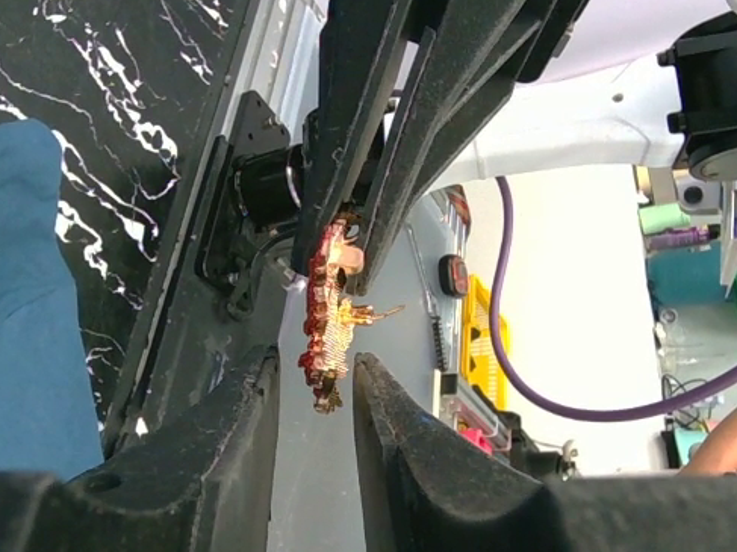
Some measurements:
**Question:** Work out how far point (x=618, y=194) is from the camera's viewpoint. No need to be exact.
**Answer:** 265 cm

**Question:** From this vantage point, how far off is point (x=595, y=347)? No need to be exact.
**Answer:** 245 cm

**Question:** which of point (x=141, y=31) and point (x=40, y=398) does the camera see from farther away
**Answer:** point (x=141, y=31)

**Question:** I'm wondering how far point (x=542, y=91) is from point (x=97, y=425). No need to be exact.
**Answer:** 36 cm

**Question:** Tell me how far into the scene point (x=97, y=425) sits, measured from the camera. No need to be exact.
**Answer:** 38 cm

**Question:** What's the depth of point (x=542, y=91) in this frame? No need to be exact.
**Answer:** 46 cm

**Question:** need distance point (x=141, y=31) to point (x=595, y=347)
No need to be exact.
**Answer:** 226 cm

